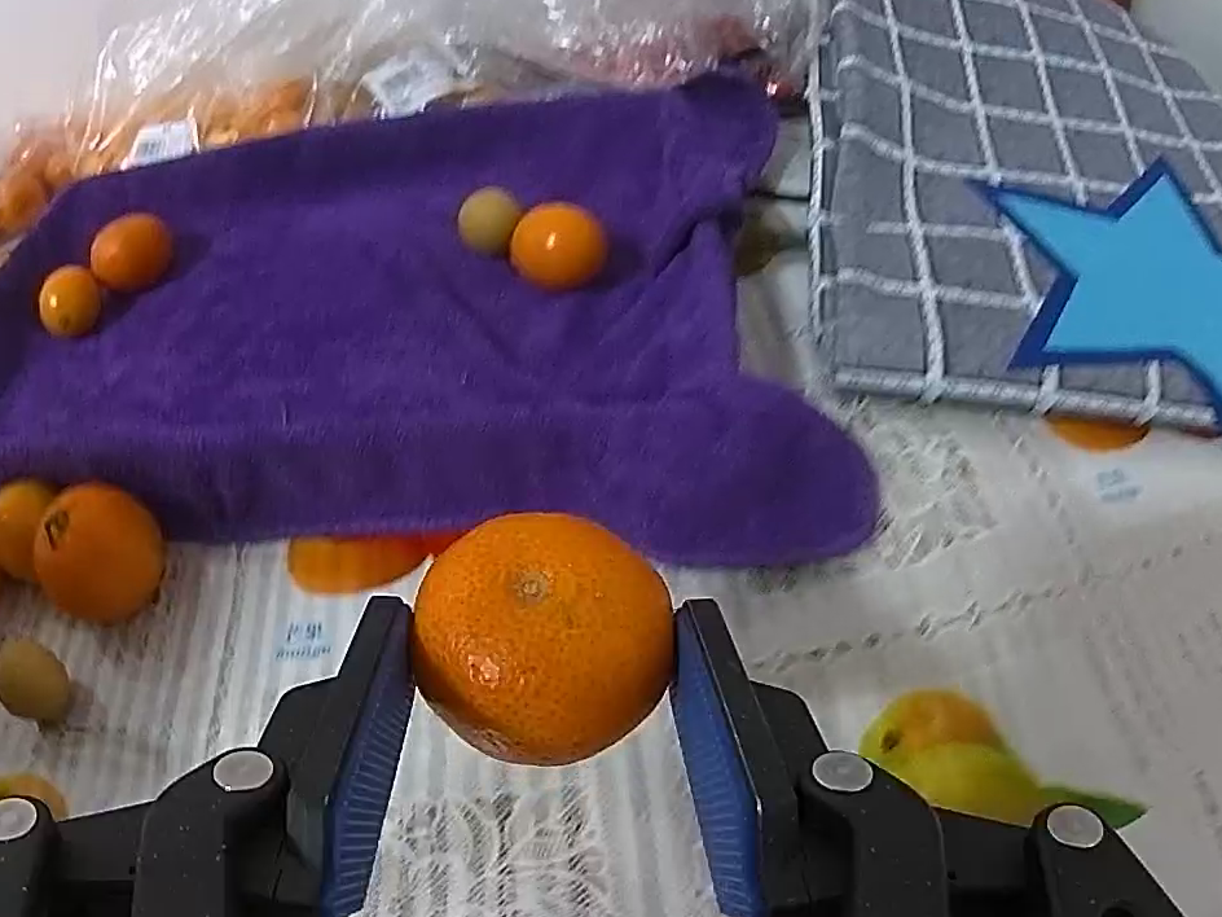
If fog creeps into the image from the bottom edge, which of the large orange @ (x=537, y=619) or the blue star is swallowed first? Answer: the large orange
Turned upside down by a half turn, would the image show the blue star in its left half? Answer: yes
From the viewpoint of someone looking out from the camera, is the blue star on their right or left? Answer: right
